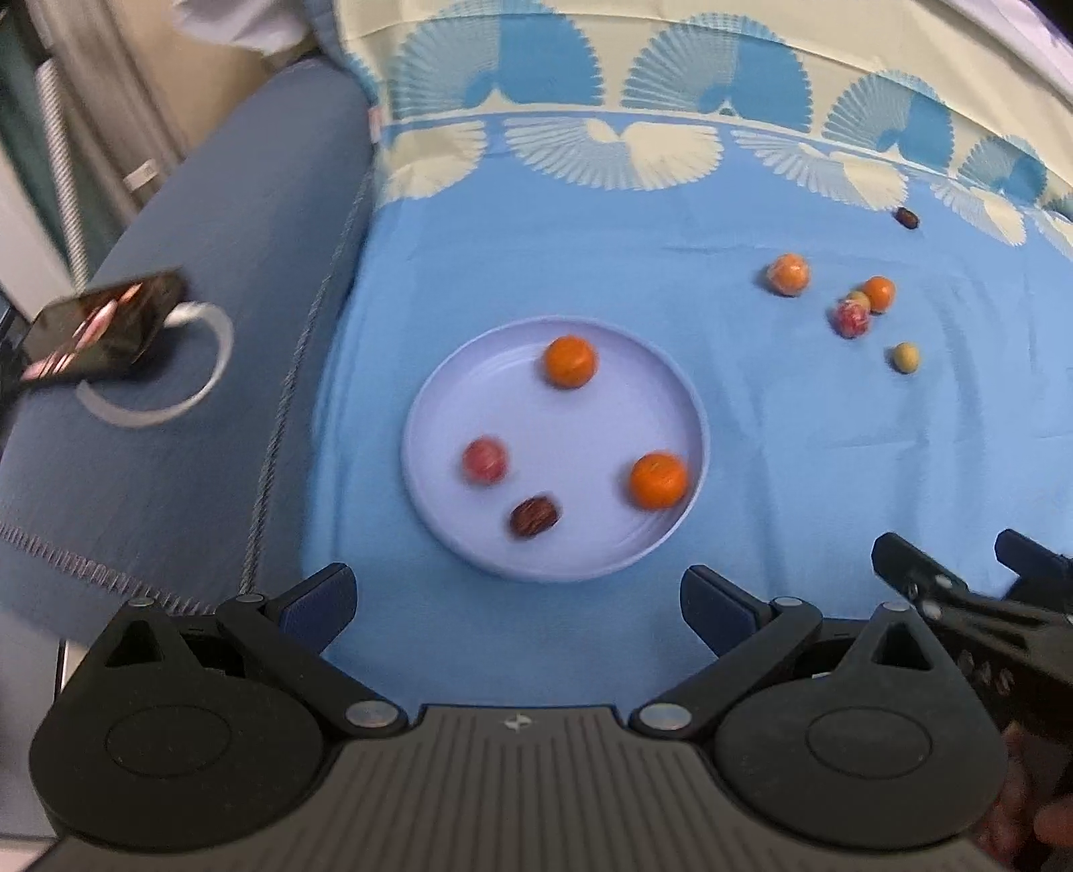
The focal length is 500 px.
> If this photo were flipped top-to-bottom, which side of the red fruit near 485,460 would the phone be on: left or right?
left
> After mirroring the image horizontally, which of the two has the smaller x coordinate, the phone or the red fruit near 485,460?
the red fruit
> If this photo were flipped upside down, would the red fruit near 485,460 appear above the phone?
yes
